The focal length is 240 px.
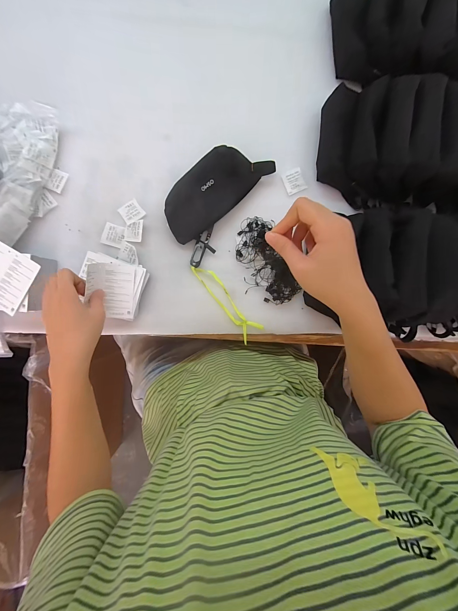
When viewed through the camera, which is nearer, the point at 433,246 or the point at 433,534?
the point at 433,534

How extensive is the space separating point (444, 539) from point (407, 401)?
0.141m

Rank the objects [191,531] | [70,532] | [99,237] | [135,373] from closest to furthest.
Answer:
1. [191,531]
2. [70,532]
3. [99,237]
4. [135,373]

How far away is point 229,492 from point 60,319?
0.894 ft

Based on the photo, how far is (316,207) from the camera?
9.04 inches

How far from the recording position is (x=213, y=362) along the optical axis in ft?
1.427

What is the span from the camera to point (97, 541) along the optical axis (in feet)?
0.757

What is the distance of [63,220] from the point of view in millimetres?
431

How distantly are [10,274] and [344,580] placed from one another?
1.713ft

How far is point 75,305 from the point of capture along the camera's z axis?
31.1 cm

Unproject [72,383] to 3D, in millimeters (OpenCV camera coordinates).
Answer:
(-198, 98, 299)

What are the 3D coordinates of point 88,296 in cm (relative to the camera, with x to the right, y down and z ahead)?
(-20.8, -1.3, 34.9)

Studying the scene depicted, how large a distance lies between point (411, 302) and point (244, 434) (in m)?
0.313

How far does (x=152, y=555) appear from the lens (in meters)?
0.186

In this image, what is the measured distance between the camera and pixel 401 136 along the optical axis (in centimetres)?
38.2

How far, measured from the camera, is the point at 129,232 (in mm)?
430

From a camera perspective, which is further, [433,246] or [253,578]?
[433,246]

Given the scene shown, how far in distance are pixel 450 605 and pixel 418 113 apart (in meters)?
0.572

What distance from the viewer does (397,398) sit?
28.4 cm

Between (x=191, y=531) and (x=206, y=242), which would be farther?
(x=206, y=242)

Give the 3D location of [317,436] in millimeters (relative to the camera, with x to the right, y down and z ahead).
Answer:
(99, 145, 263)

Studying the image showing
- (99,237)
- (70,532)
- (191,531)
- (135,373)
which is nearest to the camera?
(191,531)

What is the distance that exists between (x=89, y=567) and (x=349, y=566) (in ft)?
0.700
